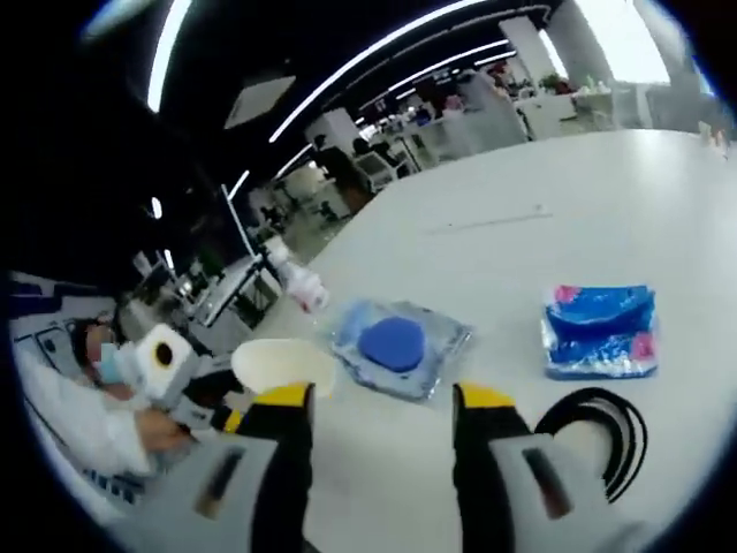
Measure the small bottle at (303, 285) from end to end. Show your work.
Real size ≈ 12.4 cm
Opposite edges: (269, 251), (324, 306)
Size in the image = √((324 - 269)² + (306 - 251)²) = 78 px
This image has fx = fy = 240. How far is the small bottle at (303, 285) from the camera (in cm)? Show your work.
Depth = focal length · real size / size in the image = 240 · 12.4 / 78 = 38.2 cm
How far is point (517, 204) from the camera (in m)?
0.423
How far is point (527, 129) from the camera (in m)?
1.979
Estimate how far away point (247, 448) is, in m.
0.054
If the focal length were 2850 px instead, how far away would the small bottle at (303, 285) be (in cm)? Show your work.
Depth = focal length · real size / size in the image = 2850 · 12.4 / 78 = 453.1 cm
